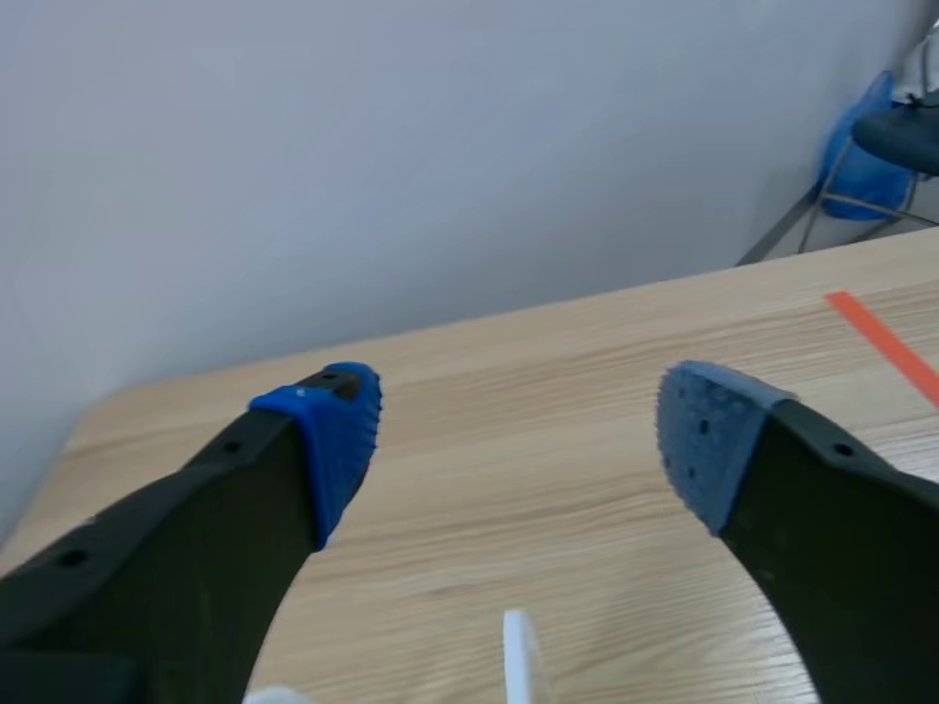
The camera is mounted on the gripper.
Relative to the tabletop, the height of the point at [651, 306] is 0.0 cm.
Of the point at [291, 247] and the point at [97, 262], the point at [97, 262] is higher.
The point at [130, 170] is 15.8 cm above the tabletop.
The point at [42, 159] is 18.9 cm above the tabletop.
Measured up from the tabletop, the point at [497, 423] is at 0.0 cm.
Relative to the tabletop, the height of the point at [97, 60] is 24.0 cm.
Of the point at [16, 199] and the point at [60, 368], the point at [60, 368] is lower.
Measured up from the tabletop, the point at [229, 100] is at 18.1 cm.
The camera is 30.8 cm above the tabletop.
